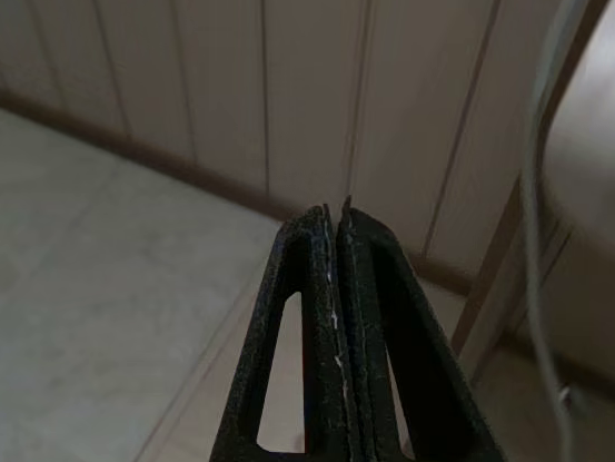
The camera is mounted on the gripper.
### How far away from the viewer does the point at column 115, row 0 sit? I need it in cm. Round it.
100

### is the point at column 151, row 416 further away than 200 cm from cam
no

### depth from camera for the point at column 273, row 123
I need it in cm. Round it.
104

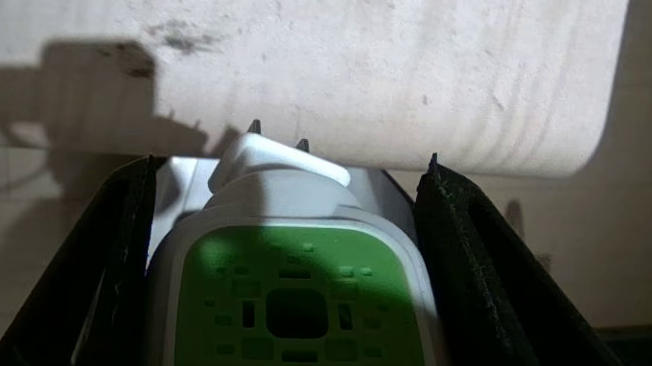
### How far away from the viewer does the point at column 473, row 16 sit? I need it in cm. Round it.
34

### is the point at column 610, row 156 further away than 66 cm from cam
yes

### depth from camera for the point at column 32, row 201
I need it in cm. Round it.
102

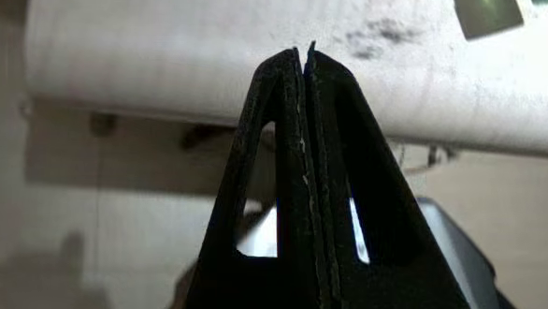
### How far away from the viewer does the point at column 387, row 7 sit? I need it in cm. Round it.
39

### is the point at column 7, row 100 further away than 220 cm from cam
no

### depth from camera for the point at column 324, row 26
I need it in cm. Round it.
38

